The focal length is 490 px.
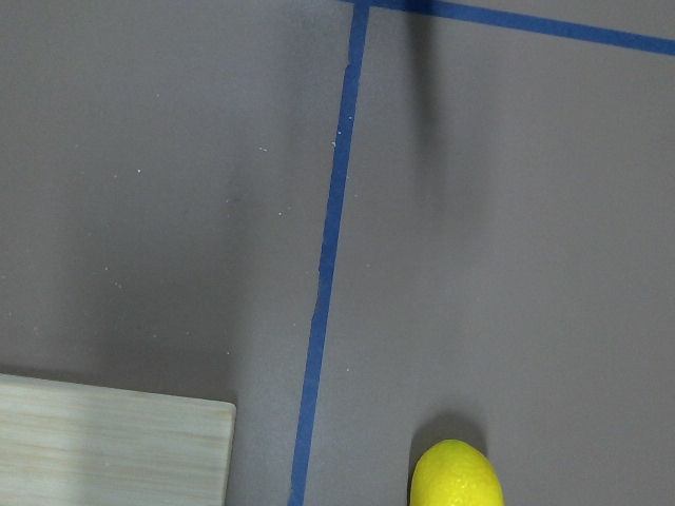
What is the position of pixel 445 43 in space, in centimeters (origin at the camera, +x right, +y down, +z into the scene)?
(7.0, -13.4, 31.4)

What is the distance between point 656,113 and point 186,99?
0.31 metres

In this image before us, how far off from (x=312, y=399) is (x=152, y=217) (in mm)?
154

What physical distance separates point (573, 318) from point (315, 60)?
23.8 cm

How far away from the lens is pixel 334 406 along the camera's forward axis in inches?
12.36

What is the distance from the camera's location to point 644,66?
321 millimetres

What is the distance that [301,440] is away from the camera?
0.31 meters

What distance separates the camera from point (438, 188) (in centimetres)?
31.6

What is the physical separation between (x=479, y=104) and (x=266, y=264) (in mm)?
172

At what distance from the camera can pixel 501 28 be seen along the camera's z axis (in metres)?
0.32

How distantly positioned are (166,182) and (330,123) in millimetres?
110

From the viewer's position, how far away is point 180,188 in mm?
307

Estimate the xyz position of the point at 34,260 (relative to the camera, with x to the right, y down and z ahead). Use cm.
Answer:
(-18.9, 0.6, 30.3)

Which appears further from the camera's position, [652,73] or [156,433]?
[652,73]

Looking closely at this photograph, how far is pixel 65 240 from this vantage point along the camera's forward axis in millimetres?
304

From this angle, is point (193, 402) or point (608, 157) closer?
point (193, 402)

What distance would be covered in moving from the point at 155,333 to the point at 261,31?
203mm

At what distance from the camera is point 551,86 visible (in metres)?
0.32

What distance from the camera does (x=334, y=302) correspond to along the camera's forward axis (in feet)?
1.03

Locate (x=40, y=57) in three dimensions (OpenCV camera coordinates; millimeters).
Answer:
(-184, -120, 300)
